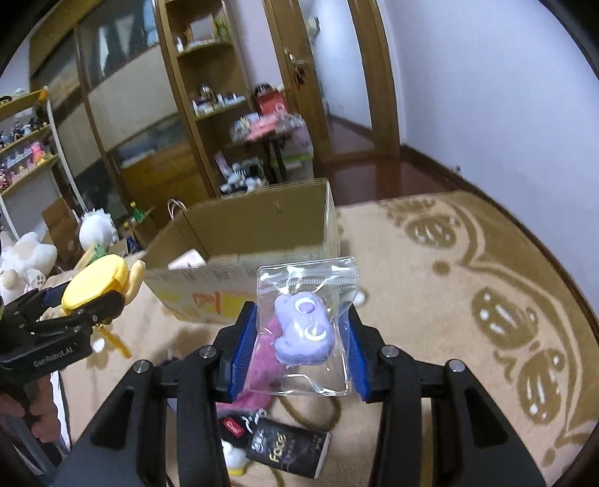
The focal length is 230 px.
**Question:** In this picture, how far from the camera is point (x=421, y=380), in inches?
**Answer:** ~2.4 in

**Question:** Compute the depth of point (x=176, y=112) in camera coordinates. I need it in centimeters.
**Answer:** ~100.7 cm

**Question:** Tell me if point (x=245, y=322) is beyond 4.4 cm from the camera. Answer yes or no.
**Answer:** Yes

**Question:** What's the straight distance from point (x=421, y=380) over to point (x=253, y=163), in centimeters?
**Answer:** ~151.1 cm

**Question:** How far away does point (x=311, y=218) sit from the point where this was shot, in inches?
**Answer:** ~12.8 in

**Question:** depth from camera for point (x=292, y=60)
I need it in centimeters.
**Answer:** ~133.0 cm

